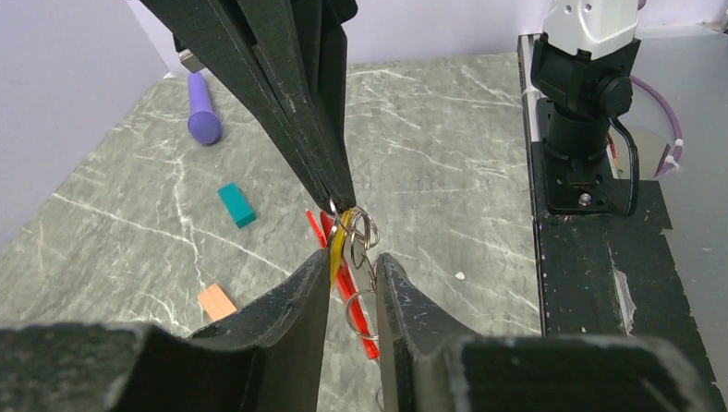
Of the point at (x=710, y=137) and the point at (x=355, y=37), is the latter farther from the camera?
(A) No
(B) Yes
(B) Yes
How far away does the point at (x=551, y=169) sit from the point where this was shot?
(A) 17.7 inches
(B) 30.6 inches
(A) 17.7 inches
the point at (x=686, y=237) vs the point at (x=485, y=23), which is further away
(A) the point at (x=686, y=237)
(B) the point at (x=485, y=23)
(B) the point at (x=485, y=23)
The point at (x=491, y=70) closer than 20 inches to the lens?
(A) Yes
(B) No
(B) No
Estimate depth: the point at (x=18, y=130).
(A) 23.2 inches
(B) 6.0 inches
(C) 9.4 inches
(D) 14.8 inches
(A) 23.2 inches
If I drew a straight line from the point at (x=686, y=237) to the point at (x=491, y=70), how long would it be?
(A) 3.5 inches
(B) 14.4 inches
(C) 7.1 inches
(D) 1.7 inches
(B) 14.4 inches
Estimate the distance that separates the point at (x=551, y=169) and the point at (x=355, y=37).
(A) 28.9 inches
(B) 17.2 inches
(B) 17.2 inches
